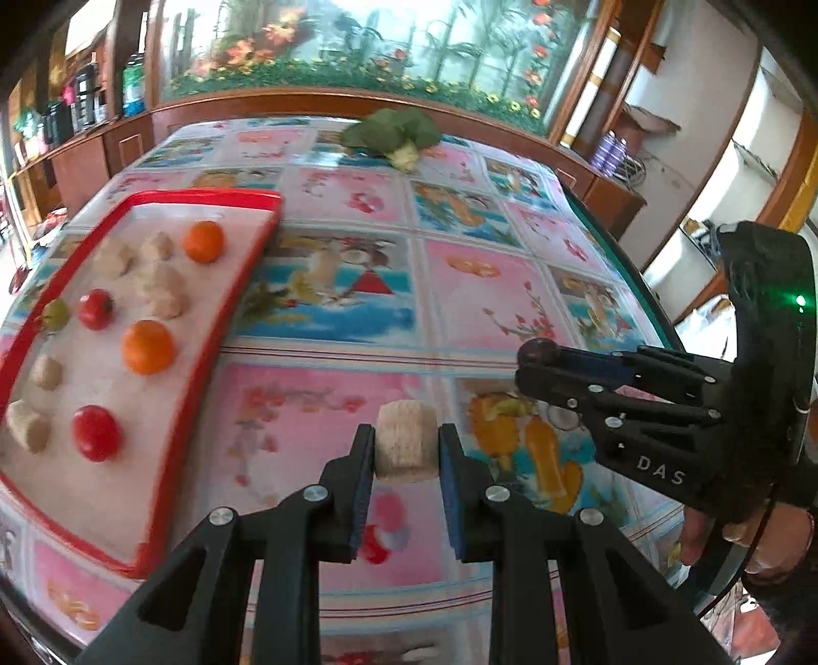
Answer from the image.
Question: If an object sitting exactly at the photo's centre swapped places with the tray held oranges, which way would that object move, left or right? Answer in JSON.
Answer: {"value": "left"}

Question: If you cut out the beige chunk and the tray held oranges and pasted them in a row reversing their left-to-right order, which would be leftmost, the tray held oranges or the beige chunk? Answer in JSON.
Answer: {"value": "the beige chunk"}

